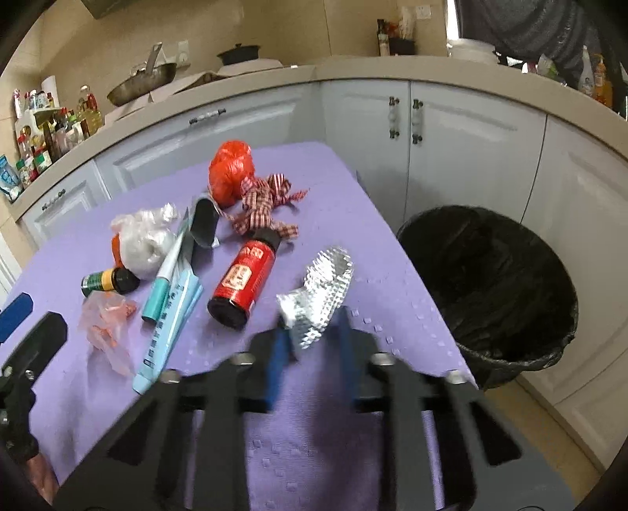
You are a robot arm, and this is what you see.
the depth move for the red bottle to reach the black-lined trash bin at 502,291, relative to the camera, is farther
In the image, the silver foil wrapper is, relative to the black-lined trash bin at 502,291, on the left.
Since the black-lined trash bin at 502,291 won't move, the red bottle must go to the right in the image to meet it.
the silver foil wrapper is the destination; in depth from the camera, the black-lined trash bin at 502,291 goes closer
